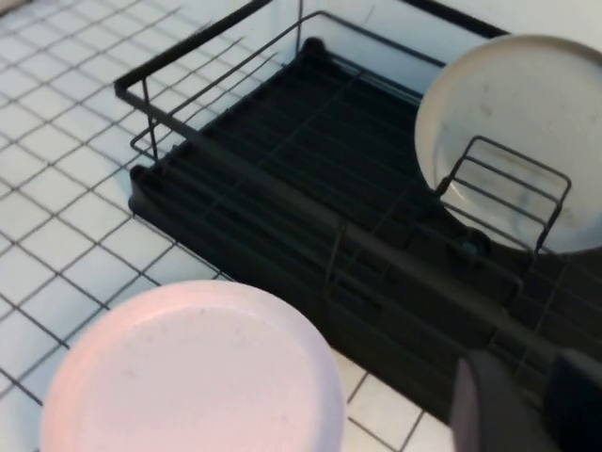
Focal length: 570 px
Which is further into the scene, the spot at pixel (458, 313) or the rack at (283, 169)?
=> rack at (283, 169)
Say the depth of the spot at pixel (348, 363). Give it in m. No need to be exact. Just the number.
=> 0.46
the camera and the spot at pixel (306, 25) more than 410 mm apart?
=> yes
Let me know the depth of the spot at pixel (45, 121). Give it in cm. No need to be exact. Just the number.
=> 60
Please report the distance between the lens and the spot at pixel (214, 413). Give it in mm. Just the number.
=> 400
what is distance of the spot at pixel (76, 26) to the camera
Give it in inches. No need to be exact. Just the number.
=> 28
